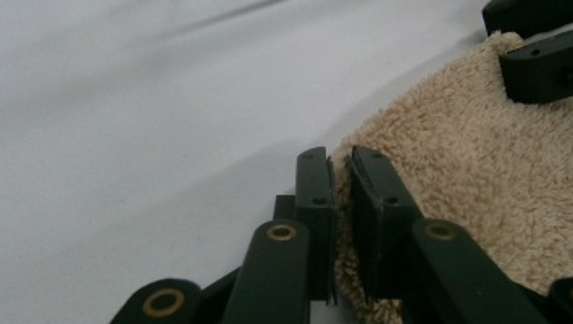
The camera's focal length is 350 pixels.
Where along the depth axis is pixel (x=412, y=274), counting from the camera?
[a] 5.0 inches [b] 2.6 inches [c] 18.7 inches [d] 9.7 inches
b
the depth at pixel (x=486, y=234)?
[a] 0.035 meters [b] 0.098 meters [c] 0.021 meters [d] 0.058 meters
b
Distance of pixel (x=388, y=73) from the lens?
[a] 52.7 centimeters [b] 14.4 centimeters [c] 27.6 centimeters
b
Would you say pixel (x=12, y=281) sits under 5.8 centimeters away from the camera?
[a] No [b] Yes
a
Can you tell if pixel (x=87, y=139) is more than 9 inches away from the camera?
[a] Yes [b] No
b
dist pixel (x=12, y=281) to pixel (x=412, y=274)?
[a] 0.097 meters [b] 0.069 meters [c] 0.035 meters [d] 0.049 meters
a
